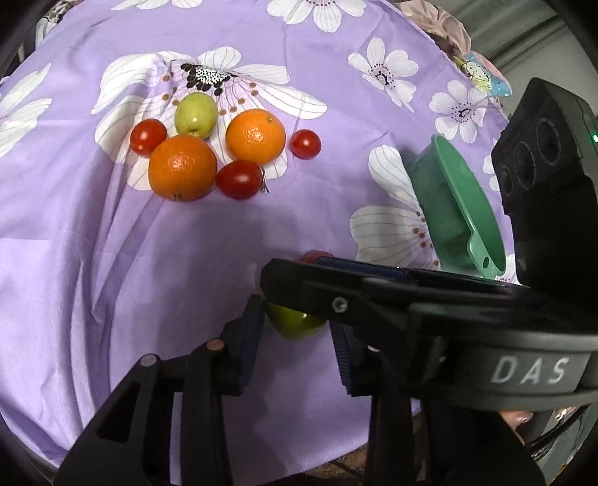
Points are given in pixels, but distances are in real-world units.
distance between pixel (190, 341) and pixel (365, 96): 40.3 centimetres
z offset pixel (495, 255) from pixel (311, 373): 13.3 centimetres
the green fruit located at (295, 323) depth estimate: 11.1 centimetres
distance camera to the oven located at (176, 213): not in view
